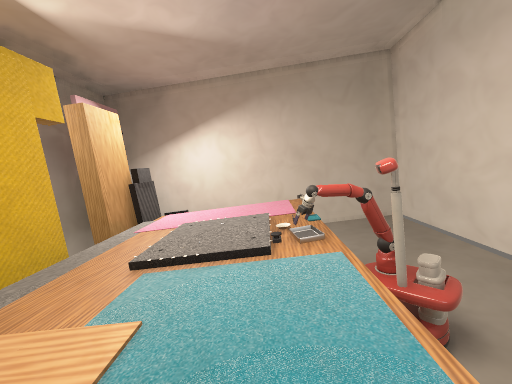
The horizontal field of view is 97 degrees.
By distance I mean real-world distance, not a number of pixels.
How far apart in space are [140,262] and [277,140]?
319.8cm

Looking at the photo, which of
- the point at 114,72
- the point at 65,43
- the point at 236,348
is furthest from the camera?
the point at 114,72

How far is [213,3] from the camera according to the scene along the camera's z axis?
2.184 m

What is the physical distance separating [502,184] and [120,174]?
415.0cm

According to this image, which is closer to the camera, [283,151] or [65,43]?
[65,43]

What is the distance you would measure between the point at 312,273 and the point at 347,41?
362.0cm

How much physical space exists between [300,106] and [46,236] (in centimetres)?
370.1

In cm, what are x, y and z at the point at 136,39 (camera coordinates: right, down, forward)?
(-135.9, -173.4, 257.2)

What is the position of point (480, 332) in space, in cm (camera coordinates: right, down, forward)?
(138.9, 86.9, 139.9)

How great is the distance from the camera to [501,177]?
221.9cm

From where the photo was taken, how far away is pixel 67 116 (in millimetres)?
2384

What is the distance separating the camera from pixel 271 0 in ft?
7.385

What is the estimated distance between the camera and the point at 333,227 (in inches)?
149.97

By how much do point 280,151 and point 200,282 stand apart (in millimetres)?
3283

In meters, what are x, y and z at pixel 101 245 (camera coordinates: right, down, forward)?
(-1.300, 0.450, 1.903)

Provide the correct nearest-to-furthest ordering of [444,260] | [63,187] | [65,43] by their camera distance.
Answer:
1. [444,260]
2. [65,43]
3. [63,187]

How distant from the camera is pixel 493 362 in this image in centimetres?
120.6

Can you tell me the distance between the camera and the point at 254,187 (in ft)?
13.503

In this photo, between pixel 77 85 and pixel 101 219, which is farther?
pixel 77 85

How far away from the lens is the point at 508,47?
2.011 meters

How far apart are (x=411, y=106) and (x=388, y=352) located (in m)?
3.874

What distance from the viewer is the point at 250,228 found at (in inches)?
63.31

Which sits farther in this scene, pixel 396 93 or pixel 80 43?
pixel 396 93
